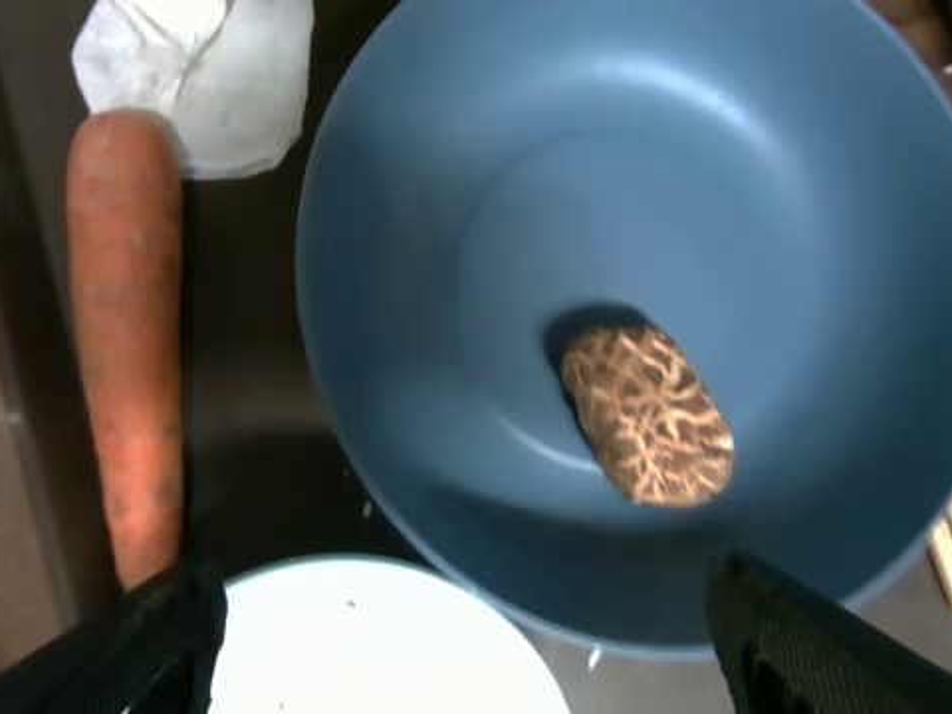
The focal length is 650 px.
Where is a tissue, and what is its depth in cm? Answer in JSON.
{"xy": [201, 60], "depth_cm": 19.2}
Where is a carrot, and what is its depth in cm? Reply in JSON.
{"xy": [121, 165], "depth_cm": 17.2}
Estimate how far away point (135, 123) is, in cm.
17.7
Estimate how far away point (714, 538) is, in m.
0.199
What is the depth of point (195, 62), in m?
0.192
